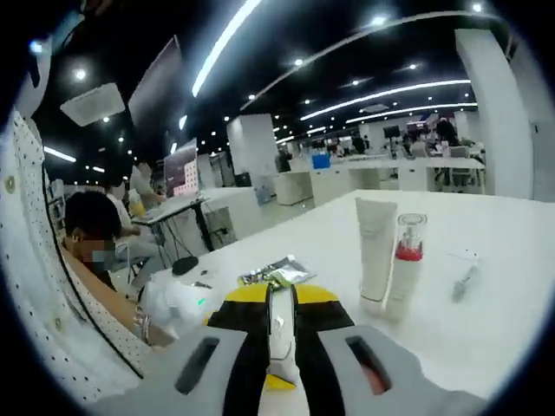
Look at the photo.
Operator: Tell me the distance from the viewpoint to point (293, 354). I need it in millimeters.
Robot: Roughly 200 mm.
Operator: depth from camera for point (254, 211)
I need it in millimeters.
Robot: The depth is 2292 mm.
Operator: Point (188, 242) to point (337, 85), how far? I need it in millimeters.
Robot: That's roughly 4464 mm.
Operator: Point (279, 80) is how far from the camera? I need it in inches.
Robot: Roughly 120.2 in.
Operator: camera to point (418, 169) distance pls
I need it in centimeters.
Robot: Depth: 170.4 cm.
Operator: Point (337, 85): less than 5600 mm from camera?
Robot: yes
